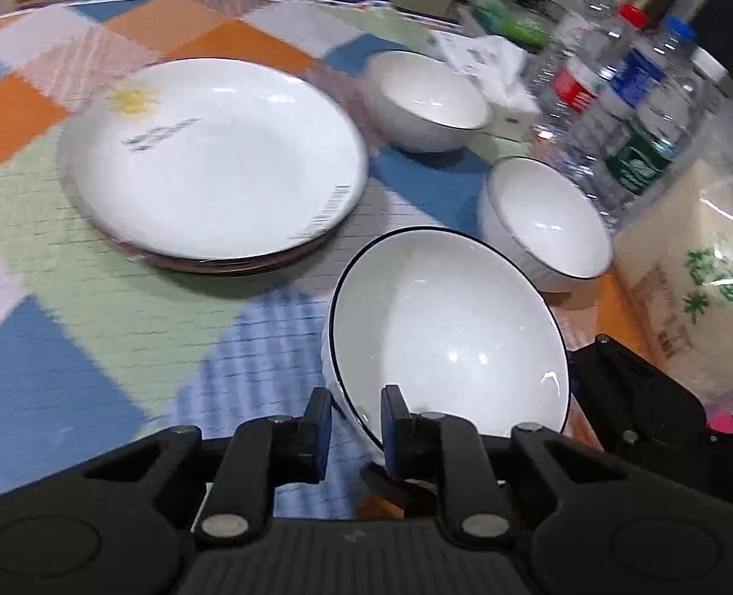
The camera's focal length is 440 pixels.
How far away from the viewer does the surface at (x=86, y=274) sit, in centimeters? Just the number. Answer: 25.4
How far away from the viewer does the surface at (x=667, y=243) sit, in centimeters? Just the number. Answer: 34.0
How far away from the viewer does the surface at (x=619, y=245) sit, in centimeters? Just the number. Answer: 41.4
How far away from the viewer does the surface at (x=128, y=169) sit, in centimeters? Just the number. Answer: 27.6
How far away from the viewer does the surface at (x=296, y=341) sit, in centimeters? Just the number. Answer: 28.6
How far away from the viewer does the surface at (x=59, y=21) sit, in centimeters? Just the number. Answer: 37.4
